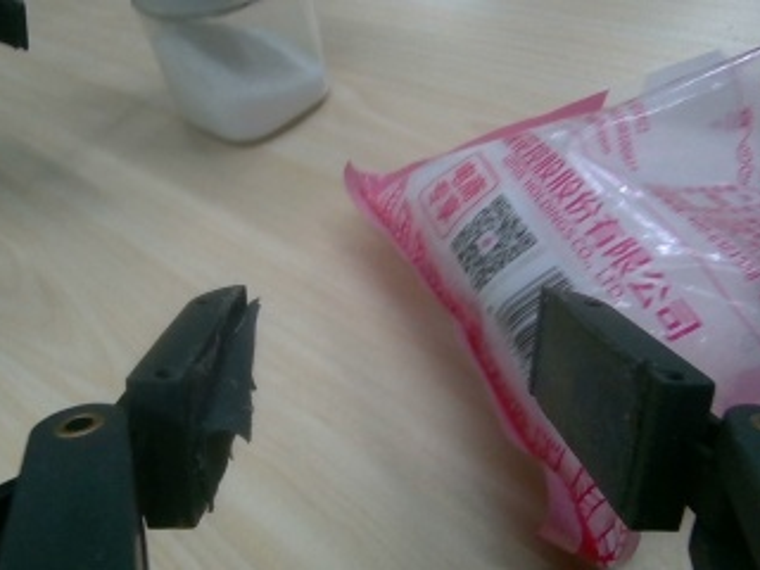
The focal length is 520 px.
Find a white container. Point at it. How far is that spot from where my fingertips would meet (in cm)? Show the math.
Where the fingertips would meet: at (384, 315), depth ≈ 11.2 cm
White container: at (233, 46), depth ≈ 23.2 cm
Forward = object depth - fingertip depth = 23.2 - 11.2 = 12.0 cm
Right of the fingertips ≈ -5.8 cm
Down from the fingertips ≈ -11.4 cm
Straight-line distance = √(forward² + right² + down²) = √(12.0² + (-5.8)² + (-11.4)²) = 17.5 cm
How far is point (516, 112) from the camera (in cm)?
25.1
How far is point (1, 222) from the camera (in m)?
0.256
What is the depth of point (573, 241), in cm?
12.4
